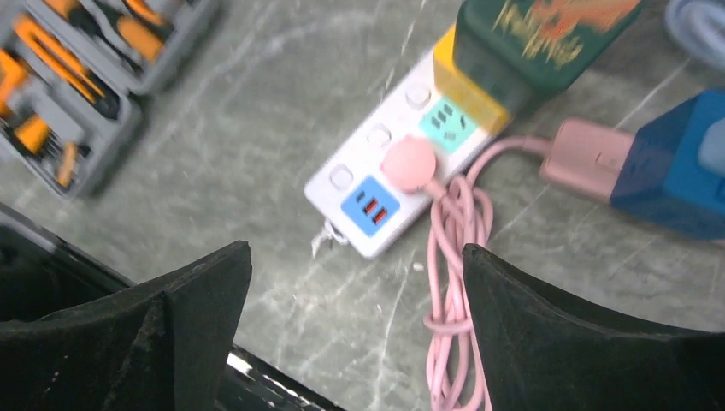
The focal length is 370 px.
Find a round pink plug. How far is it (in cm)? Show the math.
Position in the image: (409, 164)
Edges: (388, 180), (433, 149)
Apparent span = sqrt((433 - 388)**2 + (180 - 149)**2) = 55 px
Physical span ~ 3.8 cm
Distance = focal length * physical span / apparent span = 370 * 3.8 / 55 = 25.6 cm
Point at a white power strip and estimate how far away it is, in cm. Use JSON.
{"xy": [376, 183], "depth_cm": 27.8}
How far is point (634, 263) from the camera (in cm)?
26.4
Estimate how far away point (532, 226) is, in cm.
28.1
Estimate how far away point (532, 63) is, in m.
0.148
